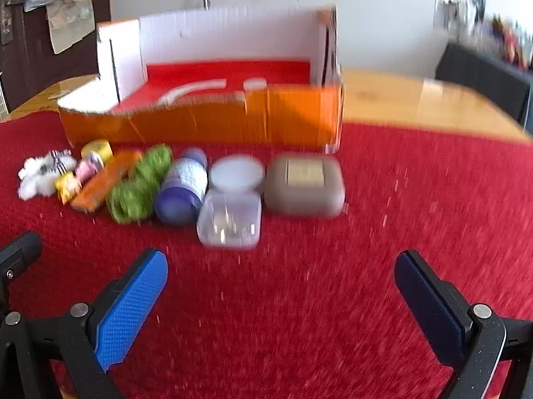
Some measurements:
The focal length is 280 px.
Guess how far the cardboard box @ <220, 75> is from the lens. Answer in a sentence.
That's 39.4 centimetres.

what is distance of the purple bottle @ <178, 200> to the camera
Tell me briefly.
14.9 centimetres.

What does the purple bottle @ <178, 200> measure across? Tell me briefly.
2.5 centimetres or so.

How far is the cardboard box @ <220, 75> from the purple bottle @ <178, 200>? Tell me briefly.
Around 29.6 centimetres.

